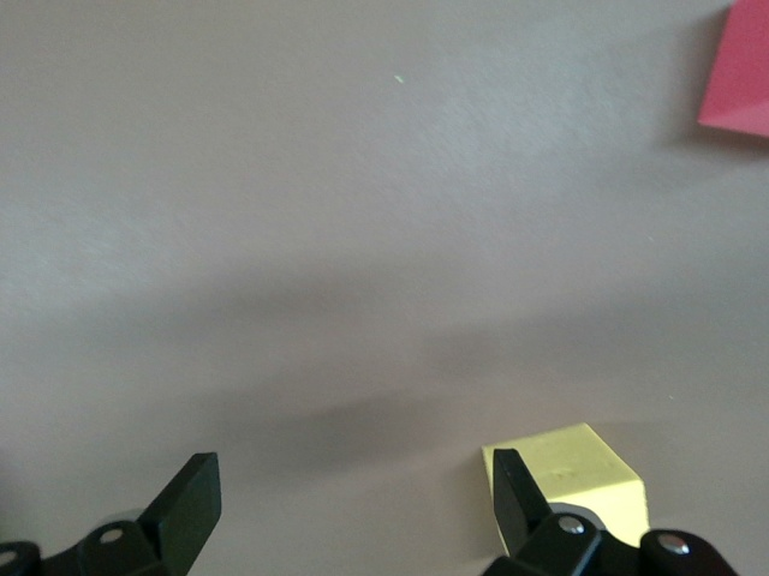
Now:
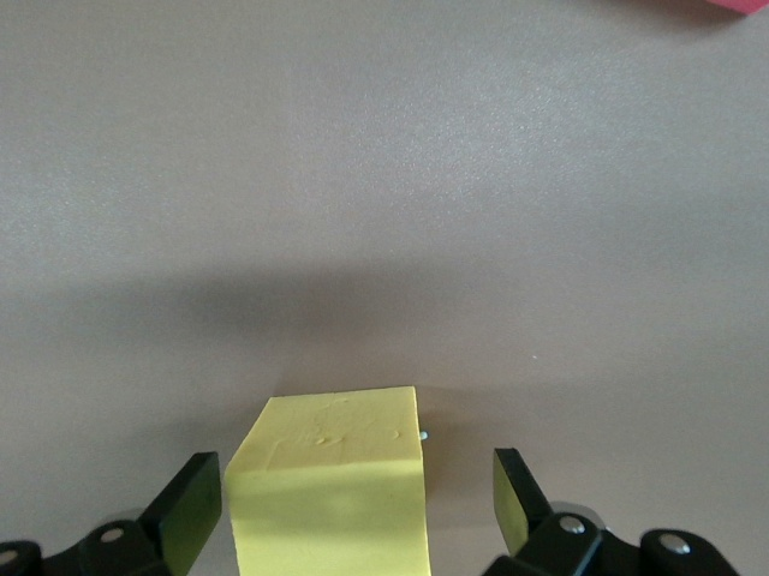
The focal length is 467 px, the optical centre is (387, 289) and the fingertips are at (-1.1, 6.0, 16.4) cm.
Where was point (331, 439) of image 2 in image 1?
[563, 474]
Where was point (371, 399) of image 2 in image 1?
[563, 437]
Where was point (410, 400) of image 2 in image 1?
[593, 435]
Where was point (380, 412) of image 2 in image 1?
[579, 447]
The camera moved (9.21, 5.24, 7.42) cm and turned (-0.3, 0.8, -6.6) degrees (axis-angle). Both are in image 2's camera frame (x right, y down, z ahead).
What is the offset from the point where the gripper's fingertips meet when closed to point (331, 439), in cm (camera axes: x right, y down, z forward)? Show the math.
Match in image 1: (563, 474)
Lens distortion: small
With the camera's turn undone = (563, 474) rotated by (0.3, -0.8, 6.6) degrees = (533, 489)
Parallax in x = 533 - 331 = 202 px
Pixels from centre = 533 - 387 = 146 px
Depth = (focal length · move right - pixels from centre · move ahead) / parallax = (467 · 9.21 - 146 · 7.42) / 202 = (4301.07 - 1083.32) / 202 = 3217.75 / 202 = 15.9 cm
Right of the camera = (x - centre x) · depth / focal length = (331 - 387) · 15.9 / 467 = -1.9 cm
Down from the camera = (y - centre y) · depth / focal length = (439 - 289) · 15.9 / 467 = 5.1 cm
From the fingertips = (right, down, depth) - fingertips = (-1.9, 5.1, 15.9) - (-1.1, 6.0, 16.4) = (-0.8, -0.9, -0.5) cm
Between the fingers? yes
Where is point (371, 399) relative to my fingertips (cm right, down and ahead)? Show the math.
Match in image 1: (563, 437)
Lens distortion: small
With the camera's turn undone = (563, 437) rotated by (0.3, -0.8, 6.6) degrees = (537, 452)
Parallax in x = 537 - 371 = 166 px
Pixels from centre = 537 - 387 = 150 px
Depth = (focal length · move right - pixels from centre · move ahead) / parallax = (467 · 9.21 - 150 · 7.42) / 166 = (4301.07 - 1113) / 166 = 3188.07 / 166 = 19.2 cm
Right of the camera = (x - centre x) · depth / focal length = (371 - 387) · 19.2 / 467 = -0.7 cm
Down from the camera = (y - centre y) · depth / focal length = (399 - 289) · 19.2 / 467 = 4.5 cm
From the fingertips = (right, down, depth) - fingertips = (-0.7, 4.5, 19.2) - (-1.1, 6.0, 16.4) = (0.4, -1.5, 2.8) cm
Between the fingers? no
